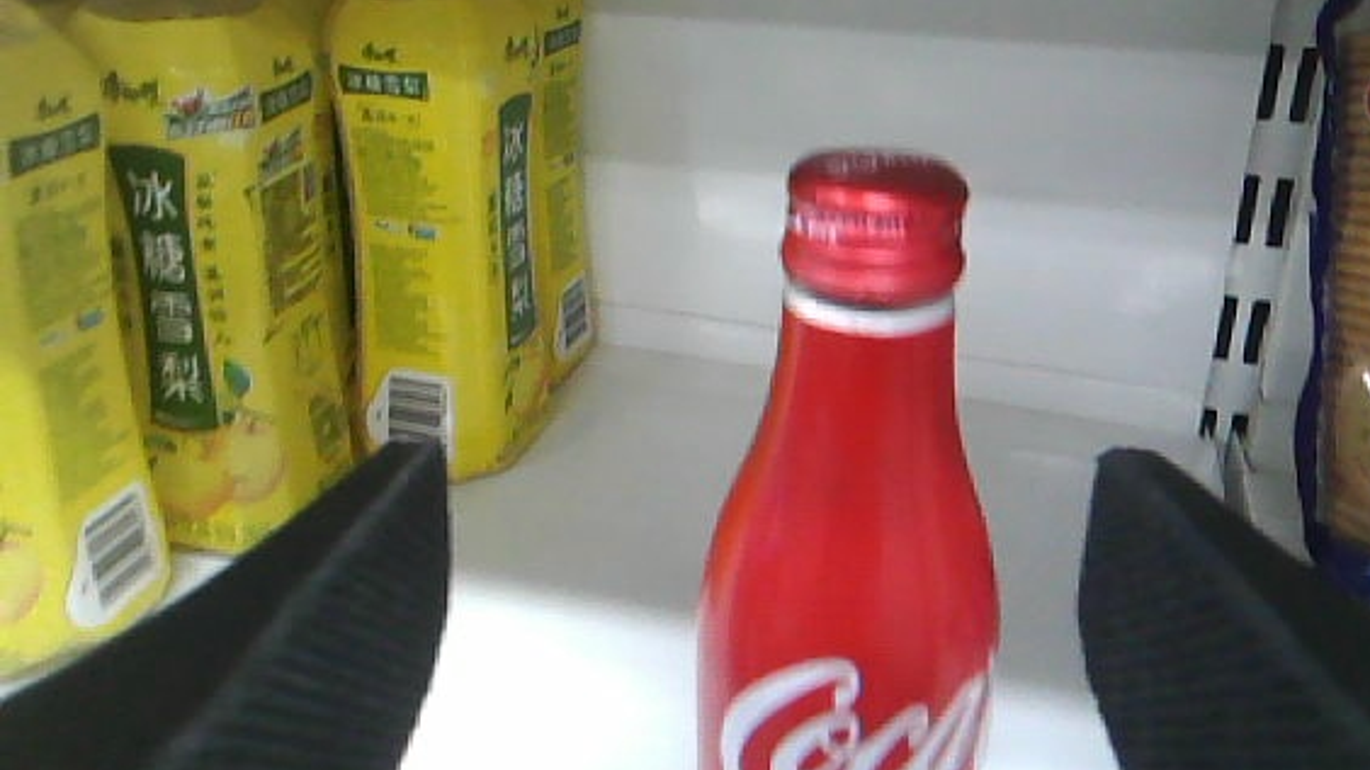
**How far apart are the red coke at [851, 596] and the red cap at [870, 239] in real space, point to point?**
6cm

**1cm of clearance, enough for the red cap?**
no

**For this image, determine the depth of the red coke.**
18cm

